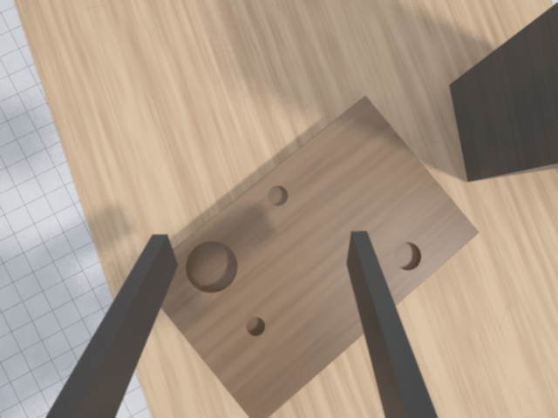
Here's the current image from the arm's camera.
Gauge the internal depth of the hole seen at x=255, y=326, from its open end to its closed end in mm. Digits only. 5
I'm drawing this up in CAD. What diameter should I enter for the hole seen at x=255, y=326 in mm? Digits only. 10
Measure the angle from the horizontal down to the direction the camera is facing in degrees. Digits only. 86
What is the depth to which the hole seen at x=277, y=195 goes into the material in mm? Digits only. 4
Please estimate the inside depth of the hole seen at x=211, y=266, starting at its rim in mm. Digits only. 8
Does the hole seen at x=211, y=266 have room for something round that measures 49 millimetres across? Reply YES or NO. NO.
